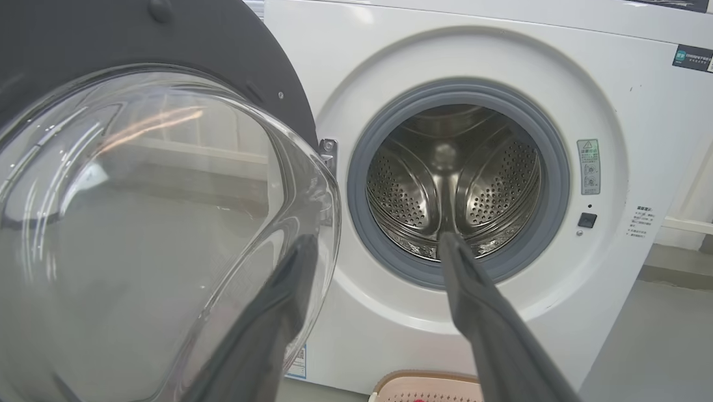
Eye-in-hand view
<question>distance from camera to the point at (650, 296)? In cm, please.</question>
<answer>114.1 cm</answer>
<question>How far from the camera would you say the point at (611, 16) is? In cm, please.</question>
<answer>34.8 cm</answer>
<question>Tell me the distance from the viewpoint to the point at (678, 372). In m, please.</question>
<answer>0.806 m</answer>
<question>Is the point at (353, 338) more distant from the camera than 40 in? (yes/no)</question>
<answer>no</answer>
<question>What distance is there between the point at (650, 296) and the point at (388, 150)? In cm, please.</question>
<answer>137.4 cm</answer>
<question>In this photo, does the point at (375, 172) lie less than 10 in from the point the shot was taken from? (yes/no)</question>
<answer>no</answer>
